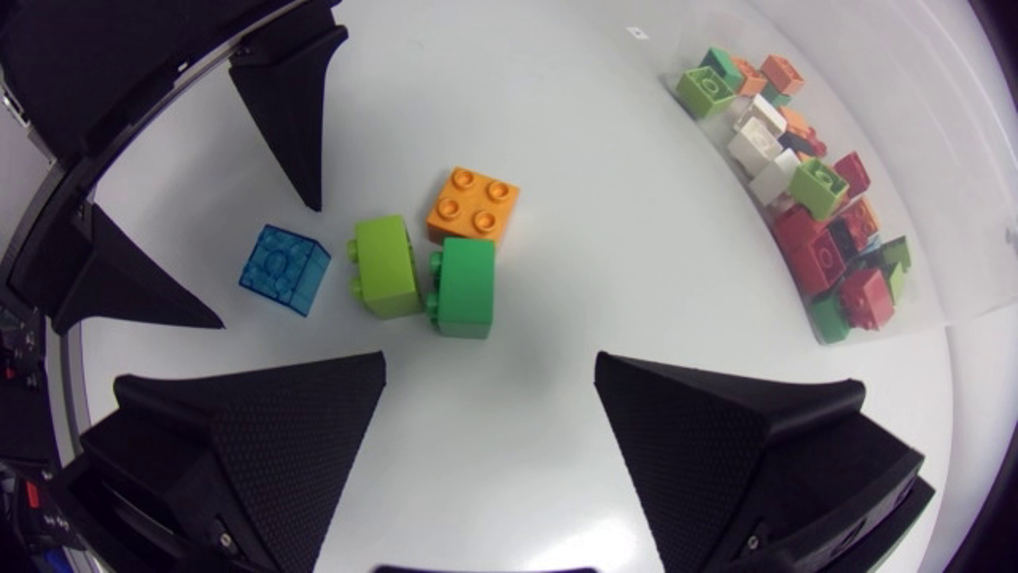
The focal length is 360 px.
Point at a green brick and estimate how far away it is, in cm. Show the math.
Pixel: (462, 301)
Opposite edges: (436, 285), (493, 290)
Apparent size = sqrt((493 - 436)^2 + (290 - 285)^2) = 57 px
Physical size ≈ 2.0 cm
Depth = focal length * physical size / apparent size = 360 * 2.0 / 57 = 12.6 cm
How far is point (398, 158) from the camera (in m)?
0.180
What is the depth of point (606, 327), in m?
0.157
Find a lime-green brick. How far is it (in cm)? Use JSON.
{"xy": [379, 249], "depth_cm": 12.9}
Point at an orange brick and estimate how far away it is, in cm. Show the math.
Pixel: (471, 209)
Opposite edges: (436, 200), (504, 224)
Apparent size = sqrt((504 - 436)^2 + (224 - 200)^2) = 72 px
Physical size ≈ 3.0 cm
Depth = focal length * physical size / apparent size = 360 * 3.0 / 72 = 15.0 cm
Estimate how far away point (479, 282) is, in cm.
12.7
